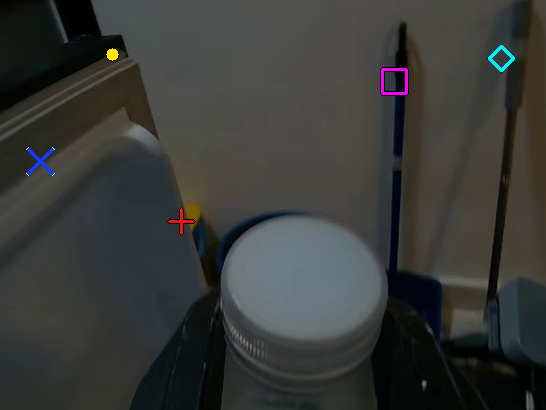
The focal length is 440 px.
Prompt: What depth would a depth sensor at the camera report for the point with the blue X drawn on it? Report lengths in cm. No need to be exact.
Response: 26 centimeters

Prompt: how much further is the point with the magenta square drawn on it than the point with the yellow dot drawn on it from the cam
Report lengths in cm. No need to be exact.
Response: 62 centimeters

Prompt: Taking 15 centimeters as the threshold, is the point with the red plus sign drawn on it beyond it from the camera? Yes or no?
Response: Yes

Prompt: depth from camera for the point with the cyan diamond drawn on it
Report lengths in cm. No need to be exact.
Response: 87 centimeters

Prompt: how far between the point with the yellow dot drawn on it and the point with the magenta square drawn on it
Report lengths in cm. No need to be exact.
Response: 74 centimeters

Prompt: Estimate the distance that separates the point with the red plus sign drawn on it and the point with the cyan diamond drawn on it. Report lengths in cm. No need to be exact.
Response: 80 centimeters

